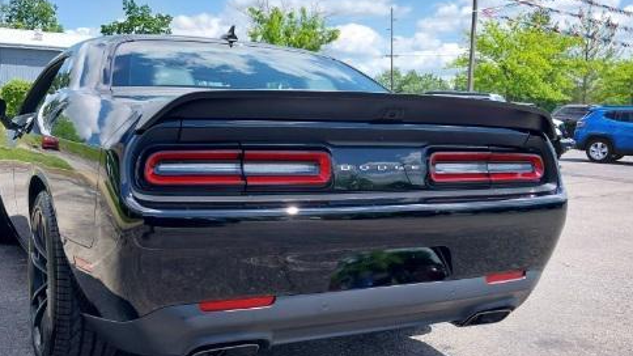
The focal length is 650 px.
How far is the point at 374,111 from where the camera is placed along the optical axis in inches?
90.1

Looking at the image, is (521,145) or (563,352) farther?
(563,352)

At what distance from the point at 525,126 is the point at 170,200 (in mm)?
1468

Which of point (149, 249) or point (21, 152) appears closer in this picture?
point (149, 249)

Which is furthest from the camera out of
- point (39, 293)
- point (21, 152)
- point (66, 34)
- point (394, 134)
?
point (66, 34)

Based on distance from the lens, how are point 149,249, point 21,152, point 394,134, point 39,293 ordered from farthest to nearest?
1. point 21,152
2. point 39,293
3. point 394,134
4. point 149,249

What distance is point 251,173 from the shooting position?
210cm

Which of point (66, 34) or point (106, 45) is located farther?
point (66, 34)

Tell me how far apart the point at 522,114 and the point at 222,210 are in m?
1.30

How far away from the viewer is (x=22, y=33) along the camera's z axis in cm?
4641

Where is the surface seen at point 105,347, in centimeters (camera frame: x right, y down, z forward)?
(-87, 70, 265)

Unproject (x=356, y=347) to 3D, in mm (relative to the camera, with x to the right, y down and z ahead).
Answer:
(198, 842, 3234)

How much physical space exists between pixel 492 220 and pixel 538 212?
9.9 inches

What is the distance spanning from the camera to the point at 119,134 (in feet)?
6.89

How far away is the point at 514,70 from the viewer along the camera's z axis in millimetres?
40826

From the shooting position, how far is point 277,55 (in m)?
3.62

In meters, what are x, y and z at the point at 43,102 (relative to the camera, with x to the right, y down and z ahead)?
(-1.51, -0.42, 3.59)

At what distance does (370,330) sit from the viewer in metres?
2.37

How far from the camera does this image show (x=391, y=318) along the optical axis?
2363 mm

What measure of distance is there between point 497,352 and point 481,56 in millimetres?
41294

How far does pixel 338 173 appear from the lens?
2220 mm

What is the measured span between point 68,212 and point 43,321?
60cm

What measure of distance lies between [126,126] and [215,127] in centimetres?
30
